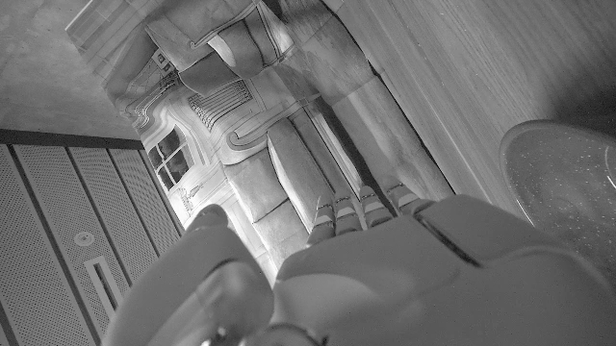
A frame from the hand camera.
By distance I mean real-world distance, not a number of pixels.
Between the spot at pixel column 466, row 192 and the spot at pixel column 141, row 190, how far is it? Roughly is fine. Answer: Approx. 1.83 meters.
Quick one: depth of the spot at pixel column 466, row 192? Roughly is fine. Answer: Approx. 0.53 meters.
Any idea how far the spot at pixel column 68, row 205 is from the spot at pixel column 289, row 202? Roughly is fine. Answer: Approx. 1.28 meters.
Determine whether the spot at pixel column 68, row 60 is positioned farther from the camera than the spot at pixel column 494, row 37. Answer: Yes.
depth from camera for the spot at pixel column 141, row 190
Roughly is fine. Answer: Approx. 1.50 meters.
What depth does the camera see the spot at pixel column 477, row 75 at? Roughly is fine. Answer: Approx. 0.27 meters.
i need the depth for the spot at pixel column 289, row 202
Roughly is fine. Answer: Approx. 0.64 meters.
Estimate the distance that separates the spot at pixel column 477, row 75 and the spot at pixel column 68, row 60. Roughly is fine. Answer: Approx. 1.47 meters.
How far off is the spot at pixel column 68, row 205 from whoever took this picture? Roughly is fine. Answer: Approx. 1.12 meters.
